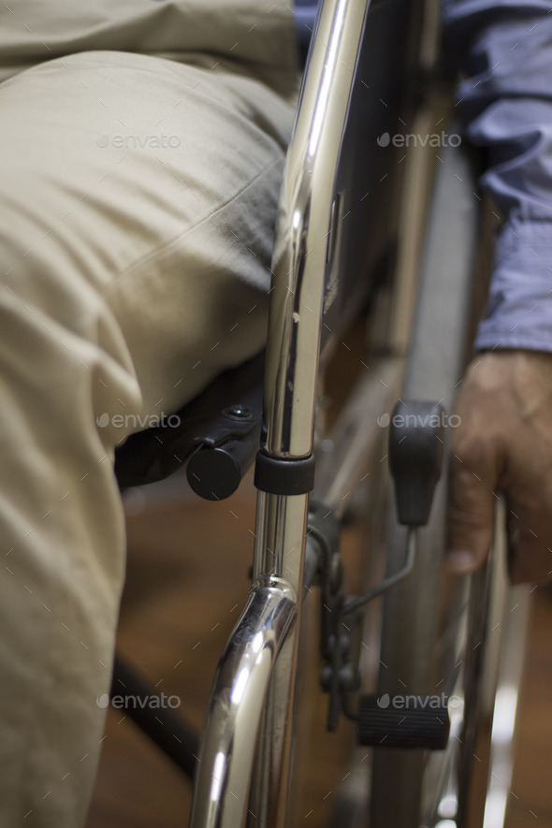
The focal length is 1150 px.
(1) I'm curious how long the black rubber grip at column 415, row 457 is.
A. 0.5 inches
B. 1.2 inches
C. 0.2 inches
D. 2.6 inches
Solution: D.
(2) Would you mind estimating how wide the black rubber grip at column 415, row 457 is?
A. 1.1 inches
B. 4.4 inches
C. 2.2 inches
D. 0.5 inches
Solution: A.
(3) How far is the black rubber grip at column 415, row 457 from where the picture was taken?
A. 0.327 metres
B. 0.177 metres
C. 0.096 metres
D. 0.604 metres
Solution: D.
